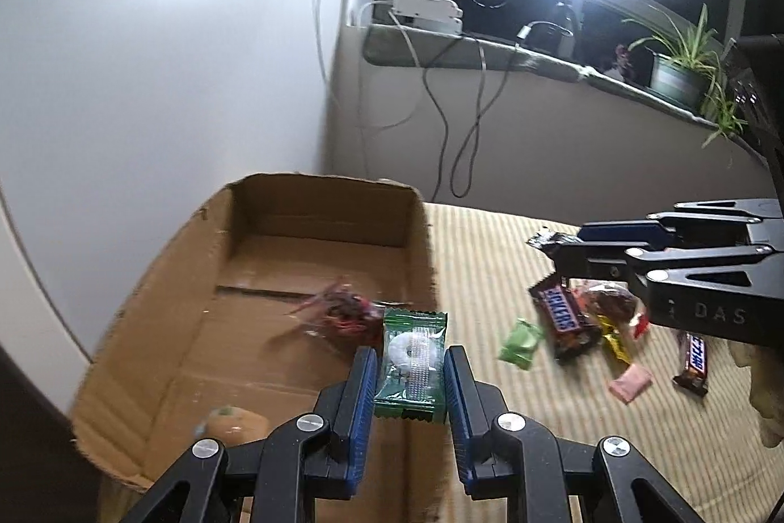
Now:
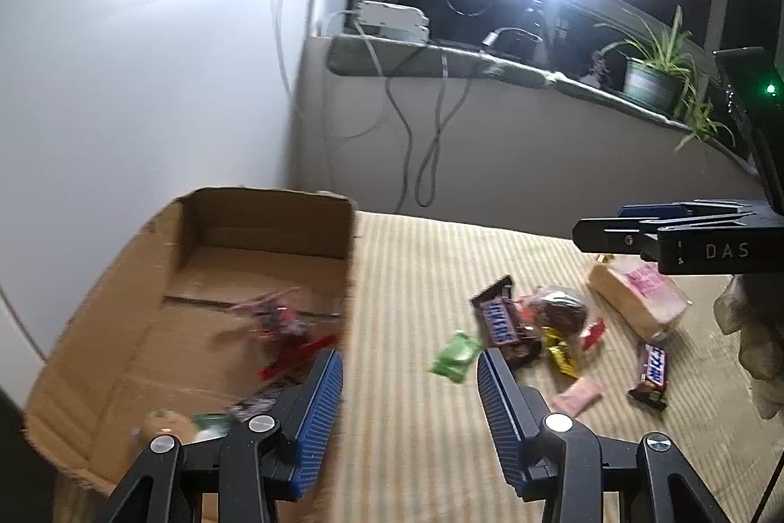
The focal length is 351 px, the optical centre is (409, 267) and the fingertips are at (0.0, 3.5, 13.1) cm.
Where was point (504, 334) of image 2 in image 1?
[566, 321]
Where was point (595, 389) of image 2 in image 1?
[646, 375]
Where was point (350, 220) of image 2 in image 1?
[414, 209]
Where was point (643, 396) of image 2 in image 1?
[686, 382]
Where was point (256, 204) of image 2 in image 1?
[311, 191]
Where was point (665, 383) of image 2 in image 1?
[706, 370]
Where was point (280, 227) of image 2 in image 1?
[337, 215]
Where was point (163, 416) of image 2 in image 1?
[228, 414]
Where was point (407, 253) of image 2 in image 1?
[463, 243]
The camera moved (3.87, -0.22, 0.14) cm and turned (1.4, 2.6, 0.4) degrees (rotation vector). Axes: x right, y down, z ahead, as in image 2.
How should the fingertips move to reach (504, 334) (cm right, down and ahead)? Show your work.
Match in image 1: (566, 321)
Lens distortion: too large to triangulate
Estimated depth ≈ 25.1 cm
Right of the camera ≈ 7.1 cm
Down from the camera ≈ 5.0 cm
Offset = (right, down, depth) − fingertips = (7.1, 5.0, 25.1) − (0.0, 3.5, 13.1) = (7.1, 1.5, 12.0) cm
If I closed now, would that point be between the fingertips? no
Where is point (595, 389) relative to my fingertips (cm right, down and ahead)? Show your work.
Match in image 1: (646, 375)
Lens distortion: too large to triangulate
Estimated depth ≈ 23.7 cm
Right of the camera ≈ 14.7 cm
Down from the camera ≈ 9.7 cm
Offset = (right, down, depth) − fingertips = (14.7, 9.7, 23.7) − (0.0, 3.5, 13.1) = (14.7, 6.2, 10.6) cm
If I closed now, would that point be between the fingertips? no
